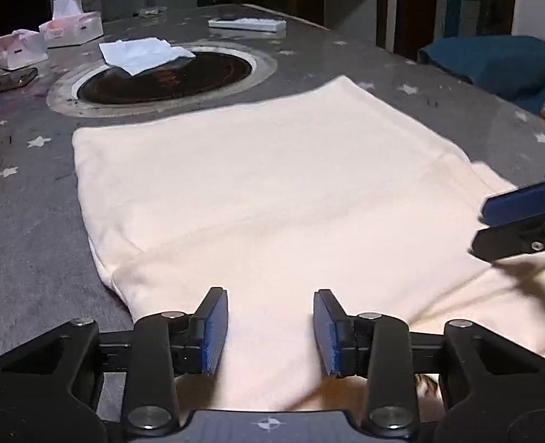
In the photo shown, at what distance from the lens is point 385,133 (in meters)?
0.340

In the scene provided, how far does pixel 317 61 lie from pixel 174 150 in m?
0.310

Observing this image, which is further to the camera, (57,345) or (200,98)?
(200,98)

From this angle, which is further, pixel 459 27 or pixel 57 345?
pixel 459 27

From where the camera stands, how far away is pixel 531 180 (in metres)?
0.292

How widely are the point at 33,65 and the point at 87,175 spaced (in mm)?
524

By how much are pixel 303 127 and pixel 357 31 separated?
9.119 feet

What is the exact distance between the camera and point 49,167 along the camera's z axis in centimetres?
31.9

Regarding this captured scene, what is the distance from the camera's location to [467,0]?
8.990 feet

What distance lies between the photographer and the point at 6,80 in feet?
1.808

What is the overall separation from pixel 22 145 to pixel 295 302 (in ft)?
1.103

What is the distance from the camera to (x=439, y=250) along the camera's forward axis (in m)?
0.207

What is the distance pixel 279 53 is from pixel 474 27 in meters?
3.221

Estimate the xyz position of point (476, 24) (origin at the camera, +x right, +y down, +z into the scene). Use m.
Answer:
(1.748, -1.652, 2.941)

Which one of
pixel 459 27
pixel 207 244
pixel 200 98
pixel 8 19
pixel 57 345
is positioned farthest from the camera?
pixel 8 19

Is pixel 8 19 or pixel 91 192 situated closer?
pixel 91 192

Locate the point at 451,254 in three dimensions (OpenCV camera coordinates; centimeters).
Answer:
(9.4, 1.8, 20.5)

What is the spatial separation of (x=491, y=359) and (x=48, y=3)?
5.063m

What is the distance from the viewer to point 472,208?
0.233 m

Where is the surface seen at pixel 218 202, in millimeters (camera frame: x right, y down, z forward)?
(-34, -12, 263)

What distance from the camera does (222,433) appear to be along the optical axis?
0.190ft

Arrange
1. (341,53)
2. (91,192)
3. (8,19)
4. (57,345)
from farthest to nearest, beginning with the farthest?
1. (8,19)
2. (341,53)
3. (91,192)
4. (57,345)

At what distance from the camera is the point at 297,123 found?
1.163 ft
